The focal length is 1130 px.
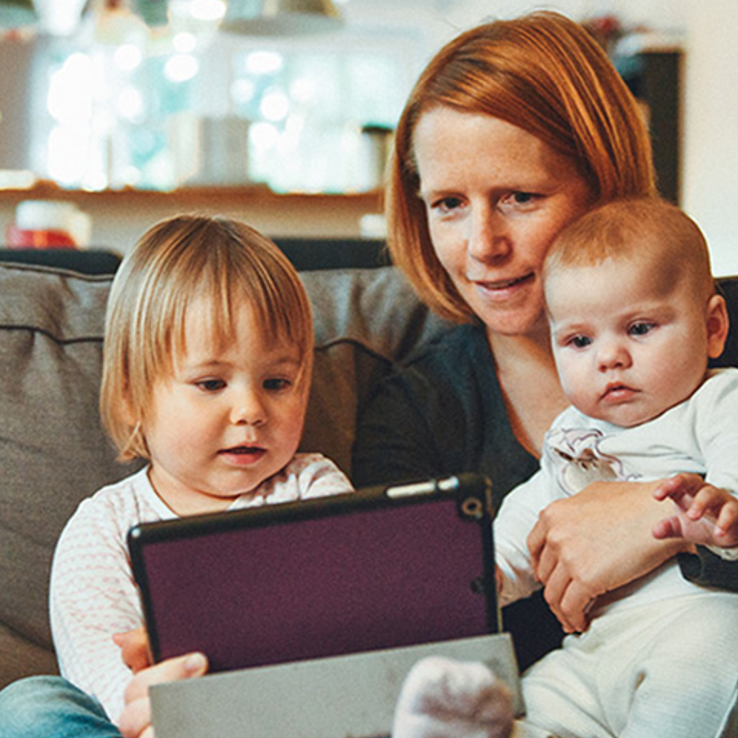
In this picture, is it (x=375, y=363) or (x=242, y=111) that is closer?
(x=375, y=363)

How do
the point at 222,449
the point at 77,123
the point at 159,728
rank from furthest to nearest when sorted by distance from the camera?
the point at 77,123 → the point at 222,449 → the point at 159,728

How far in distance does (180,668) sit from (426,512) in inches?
8.4

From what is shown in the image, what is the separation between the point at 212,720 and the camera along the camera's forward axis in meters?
0.81

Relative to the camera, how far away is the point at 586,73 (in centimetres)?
137

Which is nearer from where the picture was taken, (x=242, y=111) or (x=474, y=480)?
(x=474, y=480)

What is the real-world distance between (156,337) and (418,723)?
61 cm

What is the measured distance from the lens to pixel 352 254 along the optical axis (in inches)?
71.9

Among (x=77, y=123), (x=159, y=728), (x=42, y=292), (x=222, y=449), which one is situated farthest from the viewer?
(x=77, y=123)

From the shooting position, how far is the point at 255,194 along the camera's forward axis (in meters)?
3.92

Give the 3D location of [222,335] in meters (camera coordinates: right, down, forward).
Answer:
(-0.15, -0.03, 1.18)

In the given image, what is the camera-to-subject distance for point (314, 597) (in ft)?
2.76

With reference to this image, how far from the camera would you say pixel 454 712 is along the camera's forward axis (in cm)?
72

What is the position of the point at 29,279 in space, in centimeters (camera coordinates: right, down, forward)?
(-45, -12, 148)

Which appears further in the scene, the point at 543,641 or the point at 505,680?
the point at 543,641

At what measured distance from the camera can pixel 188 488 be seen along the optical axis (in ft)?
4.12

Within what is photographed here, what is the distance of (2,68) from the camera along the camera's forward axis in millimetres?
6906

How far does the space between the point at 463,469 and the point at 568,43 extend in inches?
21.3

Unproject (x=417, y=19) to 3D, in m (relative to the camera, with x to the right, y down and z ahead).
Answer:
(0.32, -2.28, 7.36)

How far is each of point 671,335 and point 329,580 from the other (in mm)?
501

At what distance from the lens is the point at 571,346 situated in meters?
1.22

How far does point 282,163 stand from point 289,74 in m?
0.68

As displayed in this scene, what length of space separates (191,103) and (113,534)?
20.9 ft
